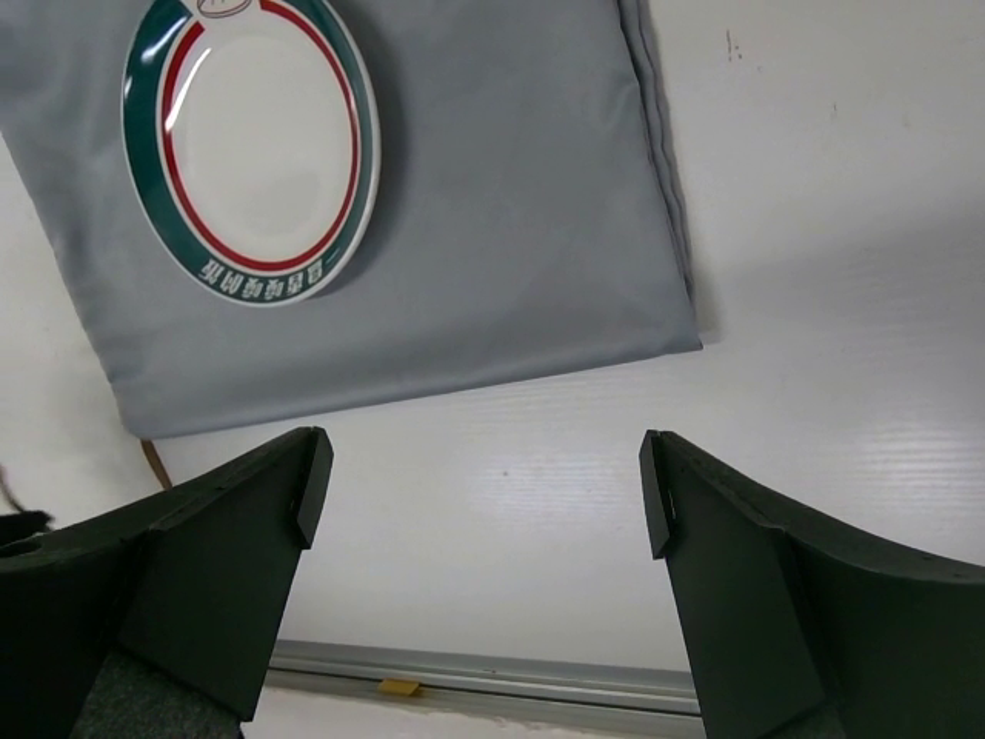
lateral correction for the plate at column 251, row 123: Left.
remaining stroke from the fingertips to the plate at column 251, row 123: 27.6cm.
